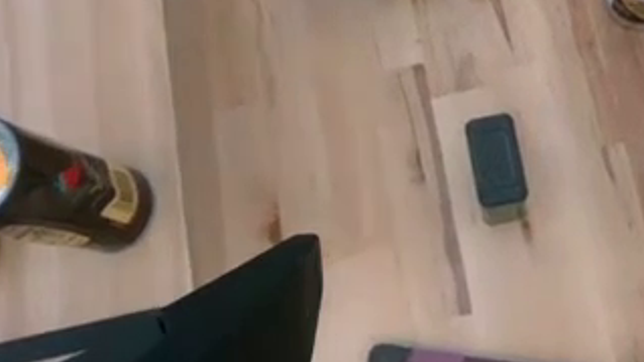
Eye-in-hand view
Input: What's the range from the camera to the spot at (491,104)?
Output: 19.2 inches
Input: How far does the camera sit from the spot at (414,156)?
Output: 19.6 inches
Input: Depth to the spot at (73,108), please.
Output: 16.1 inches
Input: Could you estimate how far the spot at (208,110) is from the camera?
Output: 21.8 inches
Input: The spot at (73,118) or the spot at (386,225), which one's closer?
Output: the spot at (73,118)
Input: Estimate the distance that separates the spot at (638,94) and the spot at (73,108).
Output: 15.1 inches
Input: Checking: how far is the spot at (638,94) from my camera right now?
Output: 18.0 inches
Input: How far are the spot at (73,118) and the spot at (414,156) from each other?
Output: 9.1 inches
